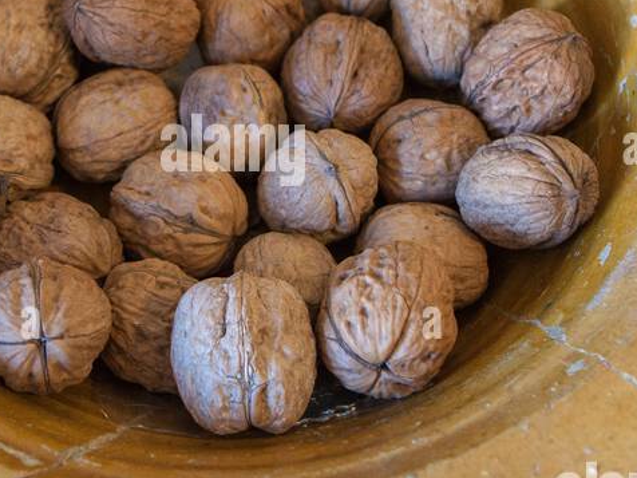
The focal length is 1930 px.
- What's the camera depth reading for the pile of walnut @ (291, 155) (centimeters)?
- It's about 55.1cm away.
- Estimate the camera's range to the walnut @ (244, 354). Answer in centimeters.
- I'd estimate 49.8cm.
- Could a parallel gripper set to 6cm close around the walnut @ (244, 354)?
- Yes
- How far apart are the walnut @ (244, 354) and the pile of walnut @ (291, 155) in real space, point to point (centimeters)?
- 7.6cm or so.
